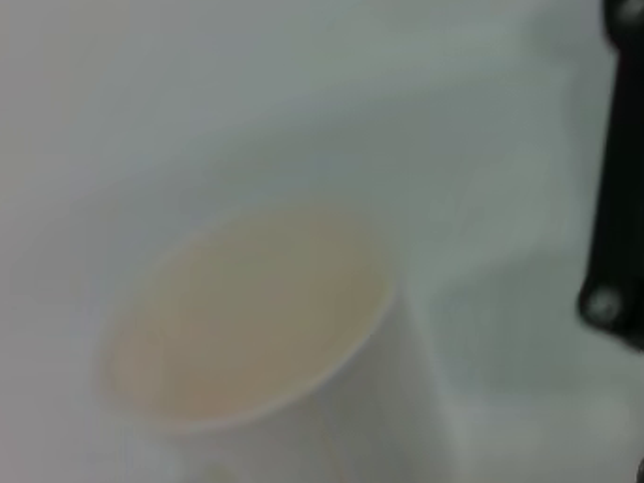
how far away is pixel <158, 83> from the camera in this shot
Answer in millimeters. 529 millimeters.
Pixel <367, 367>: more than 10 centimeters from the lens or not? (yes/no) Yes.
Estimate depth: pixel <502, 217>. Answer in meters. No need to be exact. 0.37 meters.
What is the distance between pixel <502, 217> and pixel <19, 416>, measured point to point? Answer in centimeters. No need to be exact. 17 centimeters.
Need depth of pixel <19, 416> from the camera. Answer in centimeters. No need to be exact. 39 centimeters.
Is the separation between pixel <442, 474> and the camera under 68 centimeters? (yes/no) Yes.
